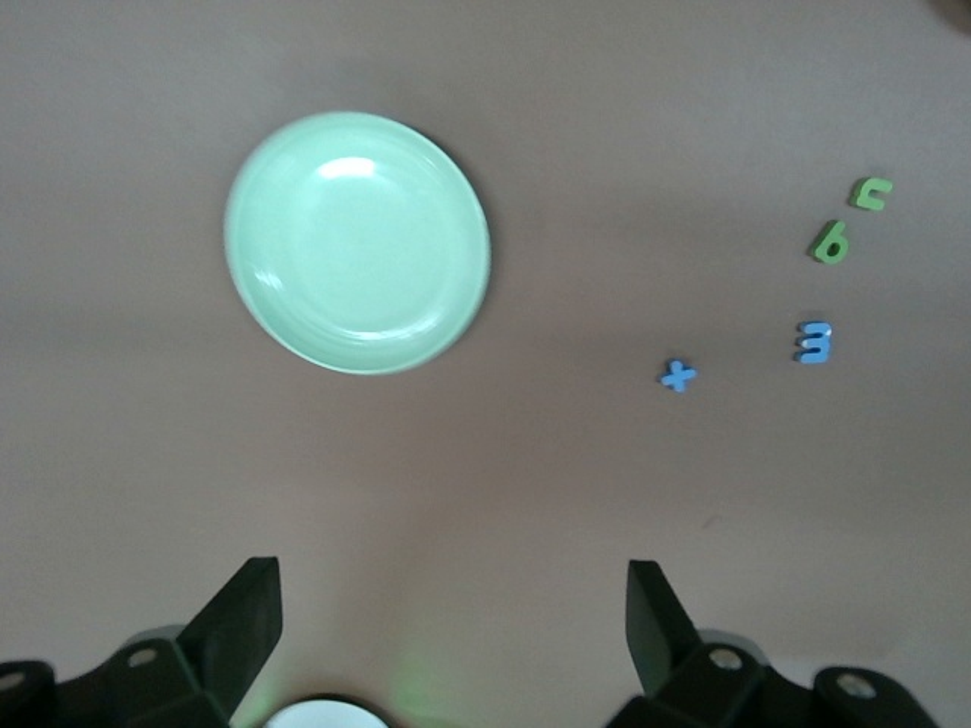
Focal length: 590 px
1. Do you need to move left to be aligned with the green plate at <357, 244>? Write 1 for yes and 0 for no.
1
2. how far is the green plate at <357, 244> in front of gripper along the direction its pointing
320 mm
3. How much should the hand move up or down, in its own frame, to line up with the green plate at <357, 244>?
up: 135 mm
